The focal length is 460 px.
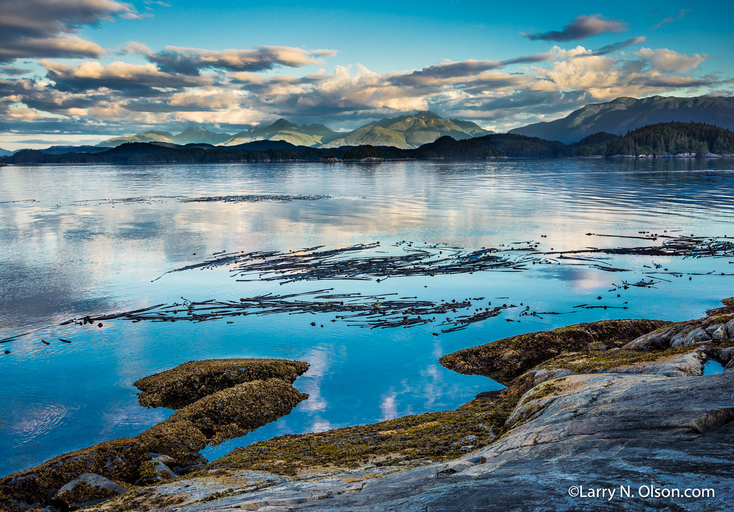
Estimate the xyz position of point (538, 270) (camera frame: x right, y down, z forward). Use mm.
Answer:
(9859, 832, 26281)

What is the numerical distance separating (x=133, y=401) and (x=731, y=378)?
14.5 meters

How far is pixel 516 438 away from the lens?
8195 millimetres

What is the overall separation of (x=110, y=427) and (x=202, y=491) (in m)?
6.07

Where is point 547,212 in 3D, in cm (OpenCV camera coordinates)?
(1946, -463, 4919)

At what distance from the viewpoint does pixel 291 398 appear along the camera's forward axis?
13711mm

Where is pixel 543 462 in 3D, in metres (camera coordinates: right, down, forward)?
(2.50, 2.92, 6.46)

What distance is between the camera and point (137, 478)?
9.78m

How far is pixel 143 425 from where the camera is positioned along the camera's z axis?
1248 centimetres

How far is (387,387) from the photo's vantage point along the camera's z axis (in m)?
14.7

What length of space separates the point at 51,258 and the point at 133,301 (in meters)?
12.8

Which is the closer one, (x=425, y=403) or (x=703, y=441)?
(x=703, y=441)

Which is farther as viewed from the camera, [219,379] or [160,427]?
[219,379]

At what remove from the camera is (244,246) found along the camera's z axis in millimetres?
32875

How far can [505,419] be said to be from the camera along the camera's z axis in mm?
10828

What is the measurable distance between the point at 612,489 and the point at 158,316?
18726mm

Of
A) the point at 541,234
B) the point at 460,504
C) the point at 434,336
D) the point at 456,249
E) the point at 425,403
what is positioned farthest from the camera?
the point at 541,234

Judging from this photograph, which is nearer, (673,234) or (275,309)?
(275,309)

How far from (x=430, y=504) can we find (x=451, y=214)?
4484cm

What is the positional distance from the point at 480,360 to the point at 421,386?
258 cm

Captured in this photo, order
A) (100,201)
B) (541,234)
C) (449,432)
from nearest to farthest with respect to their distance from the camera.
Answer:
(449,432), (541,234), (100,201)

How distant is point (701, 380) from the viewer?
24.8ft

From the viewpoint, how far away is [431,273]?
994 inches
